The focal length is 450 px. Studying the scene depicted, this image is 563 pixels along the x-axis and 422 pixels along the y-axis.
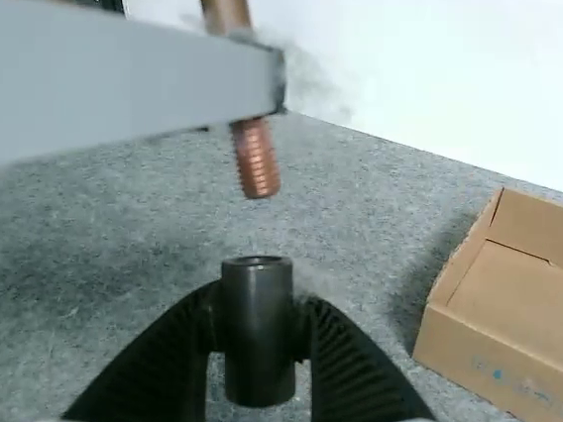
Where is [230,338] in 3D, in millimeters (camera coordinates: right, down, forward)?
(-13, 32, 111)

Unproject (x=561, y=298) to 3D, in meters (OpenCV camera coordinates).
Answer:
(0.202, 0.063, 0.323)

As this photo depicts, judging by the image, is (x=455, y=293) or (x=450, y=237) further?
(x=450, y=237)

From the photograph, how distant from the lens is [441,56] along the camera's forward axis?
1.479 ft

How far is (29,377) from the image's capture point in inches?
10.69

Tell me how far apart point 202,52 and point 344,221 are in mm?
337

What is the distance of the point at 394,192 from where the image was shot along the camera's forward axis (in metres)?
0.438

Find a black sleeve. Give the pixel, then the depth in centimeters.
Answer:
[255,320], 10.8 centimeters

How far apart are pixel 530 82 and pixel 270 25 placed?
306 mm

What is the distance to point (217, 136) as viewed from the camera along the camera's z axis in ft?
1.761

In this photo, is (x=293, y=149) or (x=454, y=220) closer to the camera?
(x=454, y=220)

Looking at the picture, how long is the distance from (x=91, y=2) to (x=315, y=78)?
397mm

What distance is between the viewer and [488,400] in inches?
10.14

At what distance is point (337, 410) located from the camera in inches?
3.30

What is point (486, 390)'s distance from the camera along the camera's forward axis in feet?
0.837

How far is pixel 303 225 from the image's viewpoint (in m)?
0.395

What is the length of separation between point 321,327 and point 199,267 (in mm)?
251

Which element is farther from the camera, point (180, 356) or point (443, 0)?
point (443, 0)
